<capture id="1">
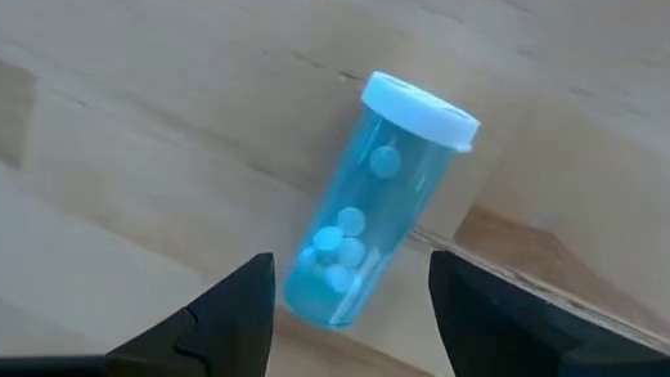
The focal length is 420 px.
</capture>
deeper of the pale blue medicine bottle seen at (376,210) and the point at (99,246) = the point at (99,246)
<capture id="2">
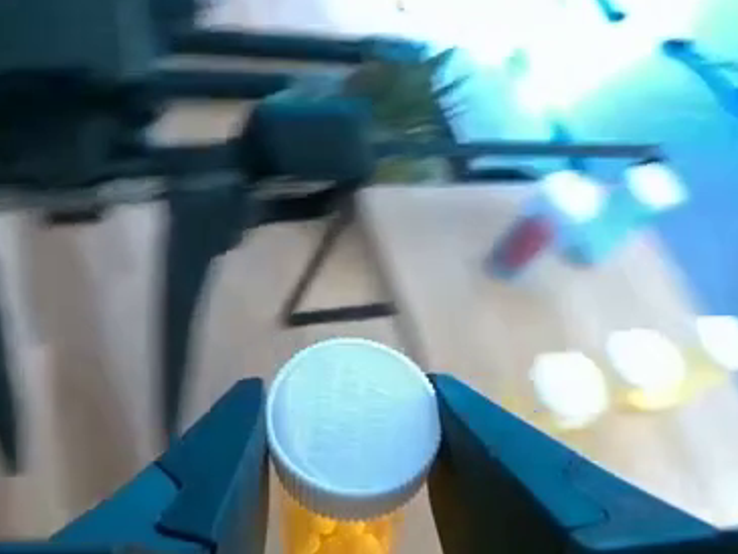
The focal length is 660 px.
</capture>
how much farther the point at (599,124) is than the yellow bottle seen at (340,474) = 240.7 cm
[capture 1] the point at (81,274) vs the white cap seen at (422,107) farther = the point at (81,274)
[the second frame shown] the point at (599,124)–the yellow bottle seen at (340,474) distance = 261.0 cm
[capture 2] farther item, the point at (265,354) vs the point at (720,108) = the point at (720,108)
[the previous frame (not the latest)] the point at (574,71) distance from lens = 10.3 cm
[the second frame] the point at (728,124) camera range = 285.2 cm
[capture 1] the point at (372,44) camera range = 10.5 cm
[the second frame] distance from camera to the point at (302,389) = 9.8 cm
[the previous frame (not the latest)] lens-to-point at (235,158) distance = 11.7 cm
